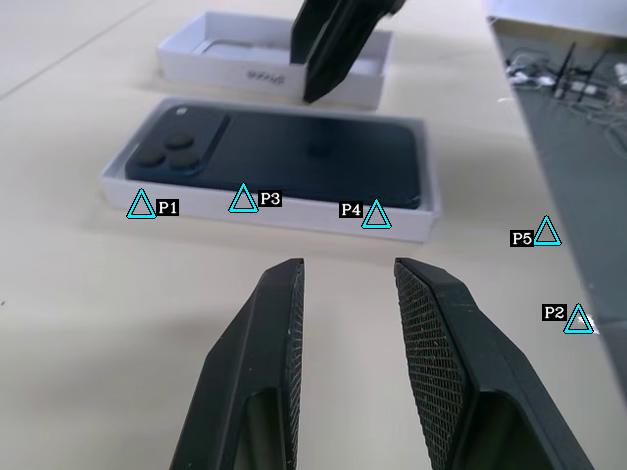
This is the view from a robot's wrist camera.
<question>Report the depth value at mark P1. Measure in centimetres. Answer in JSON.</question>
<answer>{"estimate_cm": 19.4}</answer>
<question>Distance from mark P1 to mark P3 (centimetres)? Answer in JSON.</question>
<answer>{"estimate_cm": 5.5}</answer>
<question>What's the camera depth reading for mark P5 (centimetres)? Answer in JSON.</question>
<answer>{"estimate_cm": 20.2}</answer>
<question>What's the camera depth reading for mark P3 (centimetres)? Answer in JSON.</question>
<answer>{"estimate_cm": 18.3}</answer>
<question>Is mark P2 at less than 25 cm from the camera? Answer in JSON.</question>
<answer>{"estimate": true}</answer>
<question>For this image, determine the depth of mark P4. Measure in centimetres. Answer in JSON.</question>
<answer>{"estimate_cm": 18.1}</answer>
